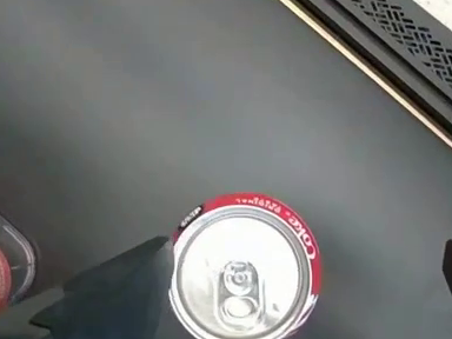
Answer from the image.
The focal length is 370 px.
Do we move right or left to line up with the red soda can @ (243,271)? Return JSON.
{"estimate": "left"}

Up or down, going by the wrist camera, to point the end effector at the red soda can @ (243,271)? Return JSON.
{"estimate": "down"}

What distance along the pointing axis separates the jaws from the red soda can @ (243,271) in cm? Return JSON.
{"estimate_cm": 1.6}

